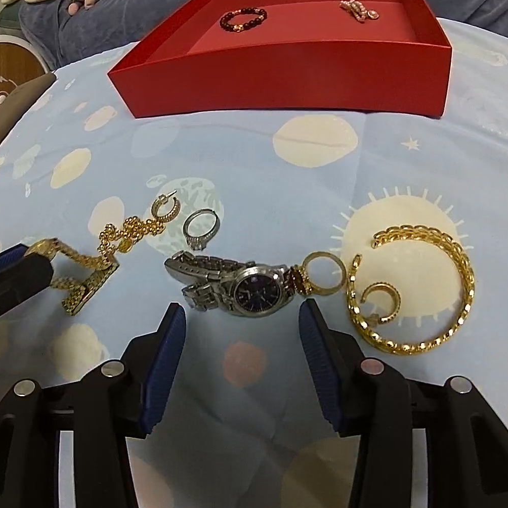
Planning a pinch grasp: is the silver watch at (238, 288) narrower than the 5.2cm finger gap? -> Yes
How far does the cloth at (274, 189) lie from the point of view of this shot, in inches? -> 6.4in
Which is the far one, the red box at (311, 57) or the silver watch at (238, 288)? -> The red box
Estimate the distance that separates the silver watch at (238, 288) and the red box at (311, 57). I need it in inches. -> 5.1in
